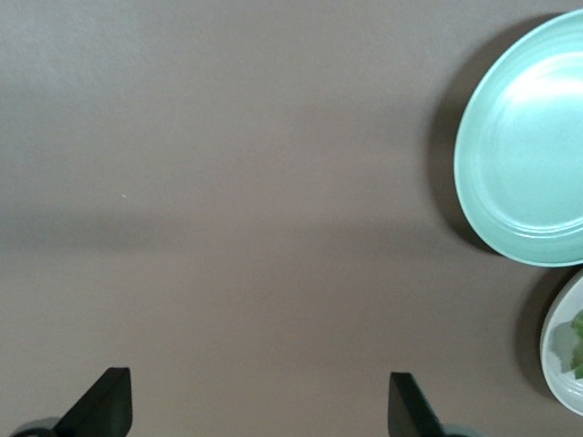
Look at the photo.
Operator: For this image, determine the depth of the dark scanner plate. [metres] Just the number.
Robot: dark scanner plate not visible
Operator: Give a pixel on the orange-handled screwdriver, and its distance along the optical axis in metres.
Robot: can't see any orange-handled screwdriver
Operator: For this image, determine the depth of the mint-green plate. [metres] Just the number.
Robot: 0.354
Operator: Depth estimate for the spot at pixel 530,352, please. [metres] Just the number.
Robot: 0.425
